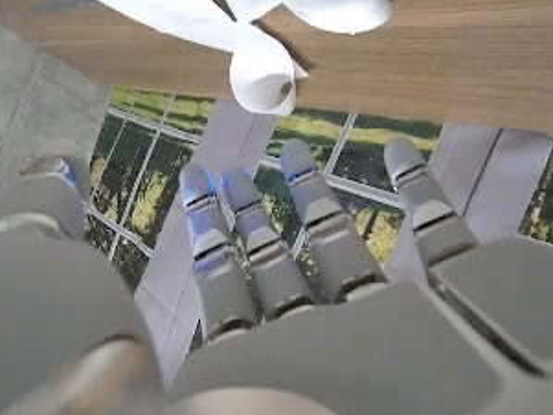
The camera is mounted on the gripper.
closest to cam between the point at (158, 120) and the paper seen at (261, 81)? The paper seen at (261, 81)
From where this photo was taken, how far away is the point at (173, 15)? 416mm
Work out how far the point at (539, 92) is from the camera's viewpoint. 354mm
